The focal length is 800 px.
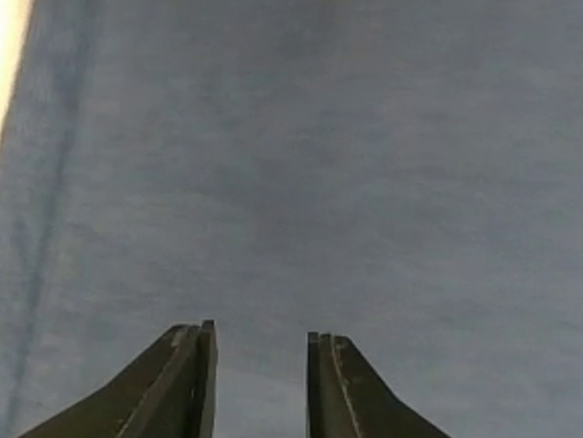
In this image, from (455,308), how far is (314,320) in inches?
1.85

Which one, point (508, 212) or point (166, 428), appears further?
point (508, 212)

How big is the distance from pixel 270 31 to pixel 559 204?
0.351 feet

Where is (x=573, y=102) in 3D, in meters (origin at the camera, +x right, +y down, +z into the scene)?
(0.080, -0.033, 0.228)

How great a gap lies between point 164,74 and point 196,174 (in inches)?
1.14

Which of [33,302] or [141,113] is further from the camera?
[33,302]

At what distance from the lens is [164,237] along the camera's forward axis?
22.3 centimetres

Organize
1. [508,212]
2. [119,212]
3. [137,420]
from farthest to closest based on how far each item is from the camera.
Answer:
[508,212]
[119,212]
[137,420]

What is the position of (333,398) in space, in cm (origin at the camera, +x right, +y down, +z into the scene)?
(0.6, 2.5, 11.1)

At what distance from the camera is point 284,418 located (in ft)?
0.881

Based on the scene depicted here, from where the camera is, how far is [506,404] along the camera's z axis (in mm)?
289

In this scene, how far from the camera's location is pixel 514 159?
23.4 centimetres

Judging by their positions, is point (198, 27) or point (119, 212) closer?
point (198, 27)

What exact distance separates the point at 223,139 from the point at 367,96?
0.131 feet

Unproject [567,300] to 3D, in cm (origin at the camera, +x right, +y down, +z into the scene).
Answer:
(9.3, 2.8, 26.8)

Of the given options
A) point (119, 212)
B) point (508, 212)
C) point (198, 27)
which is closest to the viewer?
point (198, 27)

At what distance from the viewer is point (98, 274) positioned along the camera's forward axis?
0.737ft

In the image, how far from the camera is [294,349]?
25.3cm

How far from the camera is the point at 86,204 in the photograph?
0.214 metres

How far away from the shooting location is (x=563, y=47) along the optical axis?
0.718ft

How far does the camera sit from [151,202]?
217 mm

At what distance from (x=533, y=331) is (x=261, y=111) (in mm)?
128

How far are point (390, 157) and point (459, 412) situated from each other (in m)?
0.110
